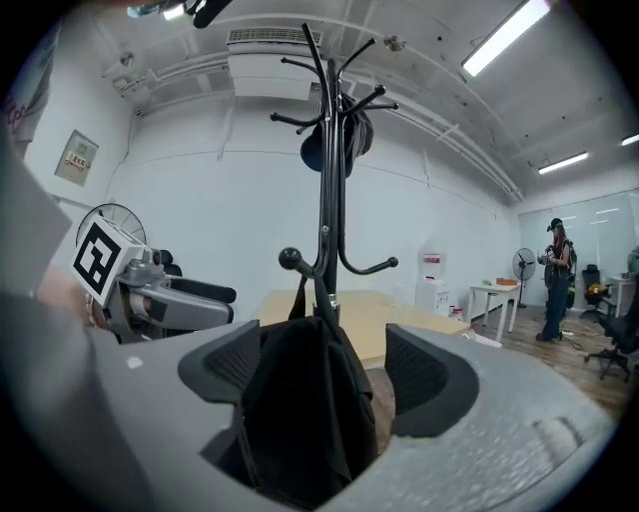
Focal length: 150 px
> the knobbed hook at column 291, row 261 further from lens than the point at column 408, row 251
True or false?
False.
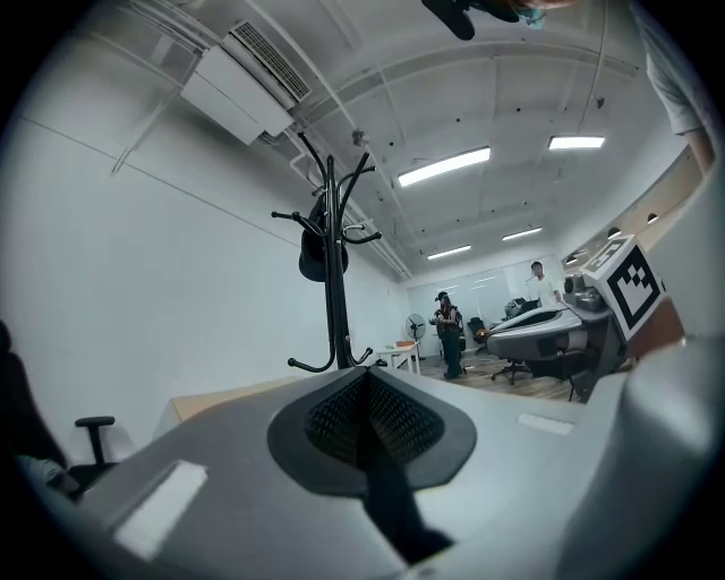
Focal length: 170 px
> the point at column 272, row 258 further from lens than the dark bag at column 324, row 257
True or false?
True.
